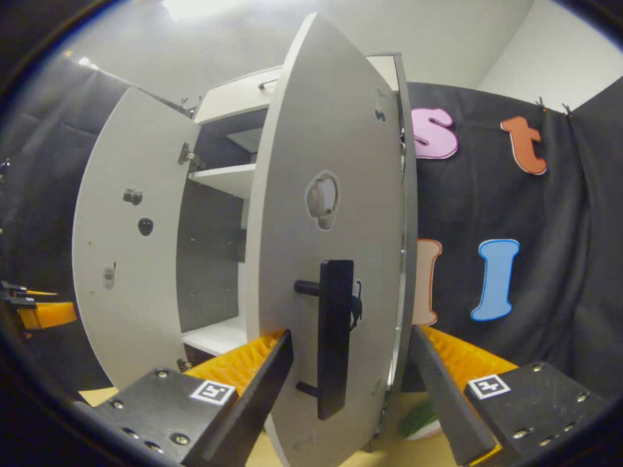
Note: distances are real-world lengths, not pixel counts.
distance from point [490, 111] to point [250, 347] is roughly 39.4 inches
Out of point [497, 284] and point [260, 77], the one further from the camera is point [497, 284].
Looking through the camera, point [528, 136] is about 20.2 inches away.
